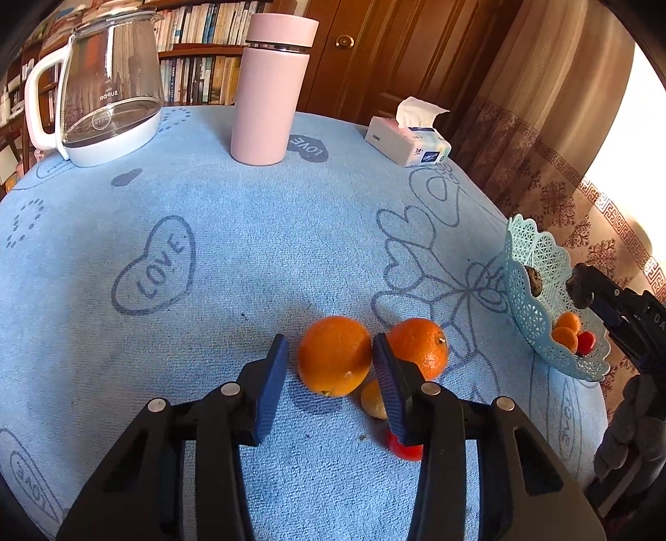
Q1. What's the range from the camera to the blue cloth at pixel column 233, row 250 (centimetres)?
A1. 16.7

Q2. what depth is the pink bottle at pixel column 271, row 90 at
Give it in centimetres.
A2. 18.5

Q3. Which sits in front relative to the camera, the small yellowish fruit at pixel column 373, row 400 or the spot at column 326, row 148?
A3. small yellowish fruit at pixel column 373, row 400

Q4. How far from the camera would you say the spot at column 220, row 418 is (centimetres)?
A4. 6.2

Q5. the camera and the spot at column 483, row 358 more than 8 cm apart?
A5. Yes.

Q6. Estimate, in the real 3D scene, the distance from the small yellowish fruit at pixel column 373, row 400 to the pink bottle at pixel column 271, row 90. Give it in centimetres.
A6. 25.3

